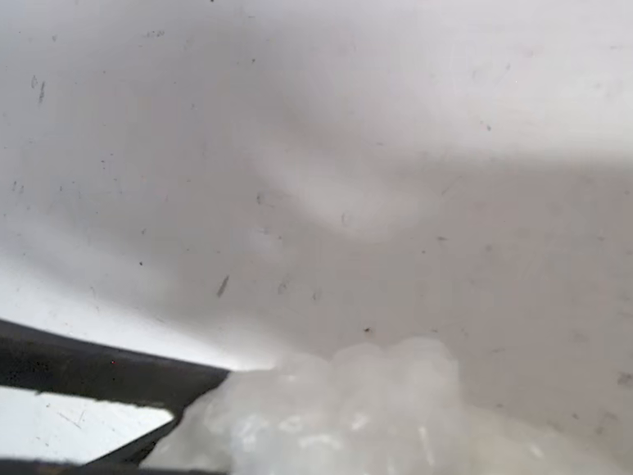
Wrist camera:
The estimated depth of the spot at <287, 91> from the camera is 19.2 centimetres.
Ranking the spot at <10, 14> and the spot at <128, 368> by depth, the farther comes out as the spot at <10, 14>.
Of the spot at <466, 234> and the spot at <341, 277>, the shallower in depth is the spot at <466, 234>.
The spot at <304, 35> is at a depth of 19.1 centimetres.
